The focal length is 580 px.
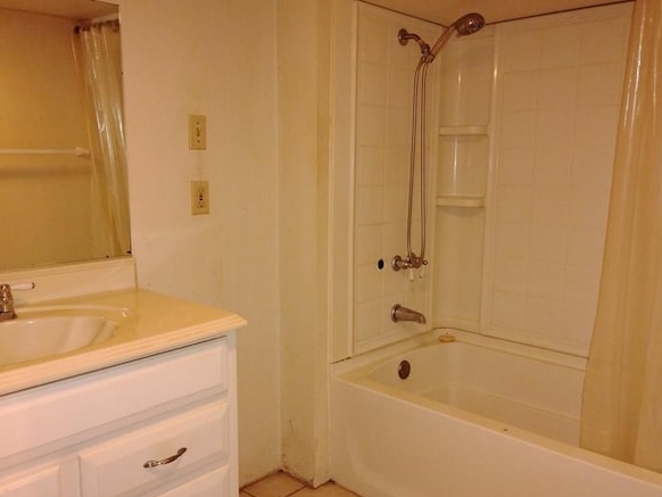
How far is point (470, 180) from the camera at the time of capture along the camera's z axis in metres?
2.42

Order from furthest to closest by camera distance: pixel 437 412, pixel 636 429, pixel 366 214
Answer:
pixel 366 214, pixel 437 412, pixel 636 429

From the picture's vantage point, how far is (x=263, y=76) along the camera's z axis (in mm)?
2013

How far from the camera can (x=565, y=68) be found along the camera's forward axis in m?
2.12

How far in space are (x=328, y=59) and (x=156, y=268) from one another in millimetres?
875

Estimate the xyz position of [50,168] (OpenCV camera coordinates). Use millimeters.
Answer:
(-752, -213, 1577)

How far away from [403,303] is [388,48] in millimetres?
973

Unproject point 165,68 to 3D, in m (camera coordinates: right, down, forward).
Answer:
(-0.49, -0.53, 1.74)

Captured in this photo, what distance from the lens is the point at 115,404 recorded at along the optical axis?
115cm

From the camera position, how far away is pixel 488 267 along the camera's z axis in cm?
240

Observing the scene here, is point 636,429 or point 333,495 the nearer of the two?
point 636,429

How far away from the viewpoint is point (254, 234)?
205 centimetres

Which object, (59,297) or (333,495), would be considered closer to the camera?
(59,297)

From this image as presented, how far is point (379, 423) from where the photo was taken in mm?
1959

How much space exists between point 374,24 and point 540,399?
152cm

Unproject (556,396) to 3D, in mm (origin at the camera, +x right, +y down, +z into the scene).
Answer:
(850, 557, 2174)

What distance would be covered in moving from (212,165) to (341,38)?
604 mm

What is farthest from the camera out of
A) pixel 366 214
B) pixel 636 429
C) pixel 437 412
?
pixel 366 214

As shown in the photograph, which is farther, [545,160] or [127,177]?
[545,160]

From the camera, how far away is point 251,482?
215 cm

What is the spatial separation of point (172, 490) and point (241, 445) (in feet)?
2.76

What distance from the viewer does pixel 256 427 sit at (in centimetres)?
214

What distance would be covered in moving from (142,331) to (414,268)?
1309 millimetres
